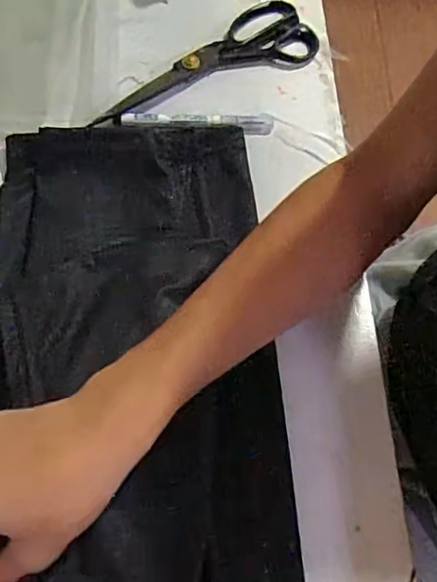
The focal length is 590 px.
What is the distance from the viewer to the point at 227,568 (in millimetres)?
368

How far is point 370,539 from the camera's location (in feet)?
1.29

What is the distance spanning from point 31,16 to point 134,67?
0.32 metres

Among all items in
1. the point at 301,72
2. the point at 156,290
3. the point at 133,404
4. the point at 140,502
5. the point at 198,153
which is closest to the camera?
the point at 133,404

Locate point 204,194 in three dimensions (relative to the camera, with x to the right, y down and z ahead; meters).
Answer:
(-0.011, -0.078, 0.466)

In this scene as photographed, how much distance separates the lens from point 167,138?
479 mm

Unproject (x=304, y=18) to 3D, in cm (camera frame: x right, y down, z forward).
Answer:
(8.4, -26.4, 55.0)

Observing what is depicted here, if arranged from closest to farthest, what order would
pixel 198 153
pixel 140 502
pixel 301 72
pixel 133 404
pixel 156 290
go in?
1. pixel 133 404
2. pixel 140 502
3. pixel 156 290
4. pixel 198 153
5. pixel 301 72

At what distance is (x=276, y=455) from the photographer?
0.39 metres

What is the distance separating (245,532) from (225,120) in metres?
0.32

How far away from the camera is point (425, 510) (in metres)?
0.45

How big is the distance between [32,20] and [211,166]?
0.46m

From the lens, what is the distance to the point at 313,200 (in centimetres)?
37.3

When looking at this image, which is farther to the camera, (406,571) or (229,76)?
(229,76)

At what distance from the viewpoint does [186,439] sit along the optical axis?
0.38 meters

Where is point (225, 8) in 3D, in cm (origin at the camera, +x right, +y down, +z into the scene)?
(0.7, -27.7, 55.5)

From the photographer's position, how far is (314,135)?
50.9 cm

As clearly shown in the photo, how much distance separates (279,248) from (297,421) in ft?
0.42

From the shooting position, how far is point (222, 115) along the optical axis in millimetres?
506

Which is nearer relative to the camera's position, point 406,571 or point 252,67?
point 406,571

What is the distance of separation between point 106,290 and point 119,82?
0.714 feet

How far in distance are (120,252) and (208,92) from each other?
0.589 ft

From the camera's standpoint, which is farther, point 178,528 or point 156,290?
point 156,290
